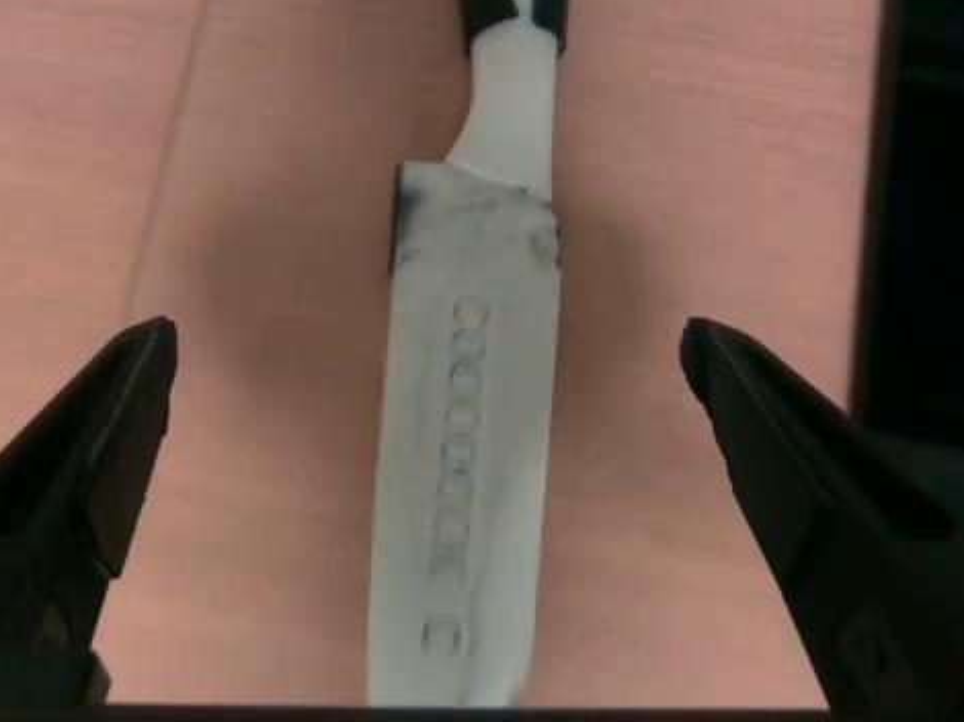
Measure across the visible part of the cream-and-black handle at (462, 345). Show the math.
True size ≈ 4.5 cm
Endpoints: (388, 340), (557, 353)
Size in pixels = √((557 - 388)² + (353 - 340)²) = 169 px
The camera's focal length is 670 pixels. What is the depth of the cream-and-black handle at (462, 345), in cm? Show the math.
Distance = focal length · true size / size in pixels = 670 · 4.5 / 169 = 17.8 cm
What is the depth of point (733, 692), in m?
0.183
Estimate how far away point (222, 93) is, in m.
0.211
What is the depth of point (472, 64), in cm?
19.7
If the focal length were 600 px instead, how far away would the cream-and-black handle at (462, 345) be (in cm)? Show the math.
Distance = focal length · true size / size in pixels = 600 · 4.5 / 169 = 16.0 cm
